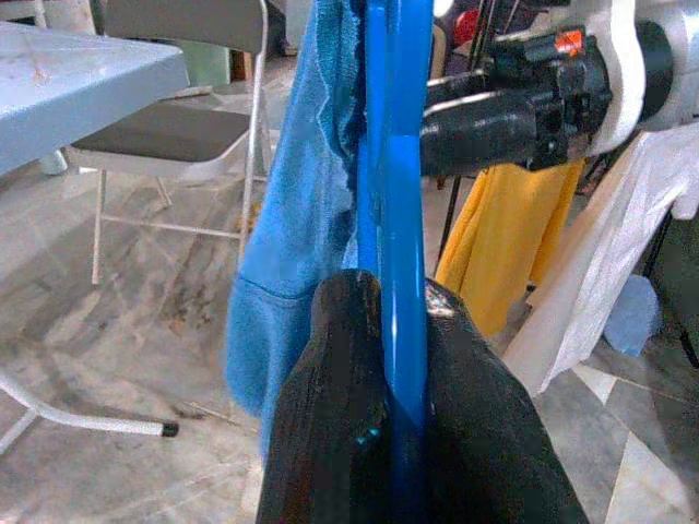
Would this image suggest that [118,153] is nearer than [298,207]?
No

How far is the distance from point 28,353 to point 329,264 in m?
1.159

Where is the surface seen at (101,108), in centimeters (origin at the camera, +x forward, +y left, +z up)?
(42.8, 24.3, 14.5)

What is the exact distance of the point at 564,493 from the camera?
0.054 metres

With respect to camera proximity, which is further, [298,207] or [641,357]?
[641,357]

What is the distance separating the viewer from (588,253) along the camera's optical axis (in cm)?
74.1

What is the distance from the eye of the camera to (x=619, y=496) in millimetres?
888

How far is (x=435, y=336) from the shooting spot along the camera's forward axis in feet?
0.227

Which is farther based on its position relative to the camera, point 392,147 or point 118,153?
point 118,153

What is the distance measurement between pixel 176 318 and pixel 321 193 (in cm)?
108.7

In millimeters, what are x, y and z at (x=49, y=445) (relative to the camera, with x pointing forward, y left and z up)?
(861, 588, -360)

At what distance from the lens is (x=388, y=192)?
69mm

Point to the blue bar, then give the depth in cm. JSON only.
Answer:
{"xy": [395, 197], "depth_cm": 6.9}

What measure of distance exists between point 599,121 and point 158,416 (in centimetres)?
97.4

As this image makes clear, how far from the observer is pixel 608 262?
0.751 meters

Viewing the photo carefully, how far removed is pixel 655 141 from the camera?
2.061 feet

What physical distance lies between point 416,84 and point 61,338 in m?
1.226

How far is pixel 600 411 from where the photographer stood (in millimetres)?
1036
